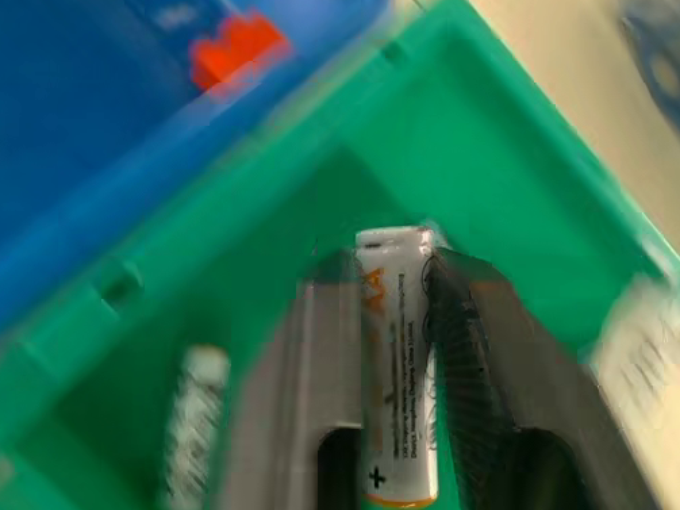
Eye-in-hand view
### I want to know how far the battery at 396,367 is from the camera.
The camera is 9.2 cm from the battery at 396,367.

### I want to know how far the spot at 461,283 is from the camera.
The camera is 7.8 cm from the spot at 461,283.

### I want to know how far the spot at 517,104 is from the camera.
The camera is 14.8 cm from the spot at 517,104.

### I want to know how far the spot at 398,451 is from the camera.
The camera is 9.2 cm from the spot at 398,451.

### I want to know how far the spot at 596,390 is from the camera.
The camera is 6.6 cm from the spot at 596,390.

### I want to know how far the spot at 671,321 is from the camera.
The camera is 16.5 cm from the spot at 671,321.

